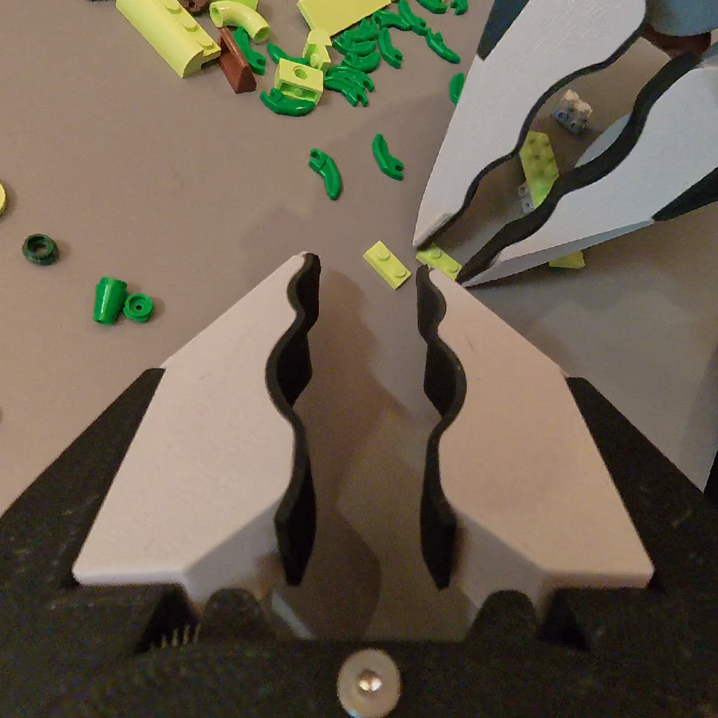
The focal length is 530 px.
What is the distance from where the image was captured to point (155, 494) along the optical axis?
0.08m

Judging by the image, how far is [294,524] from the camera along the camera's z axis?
75 millimetres

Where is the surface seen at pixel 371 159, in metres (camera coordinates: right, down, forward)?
(0.005, -0.076, 0.195)

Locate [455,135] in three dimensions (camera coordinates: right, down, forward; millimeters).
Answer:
(29, -66, 151)

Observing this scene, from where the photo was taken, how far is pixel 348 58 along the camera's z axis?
0.668 feet

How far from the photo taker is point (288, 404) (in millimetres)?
89

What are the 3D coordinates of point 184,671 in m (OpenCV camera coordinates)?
(-0.016, 0.029, 0.054)

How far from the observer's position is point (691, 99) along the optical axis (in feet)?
0.41

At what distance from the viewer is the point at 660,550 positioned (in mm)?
67

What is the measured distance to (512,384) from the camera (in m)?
0.09

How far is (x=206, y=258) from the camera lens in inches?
6.29

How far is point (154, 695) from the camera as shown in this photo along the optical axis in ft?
0.17
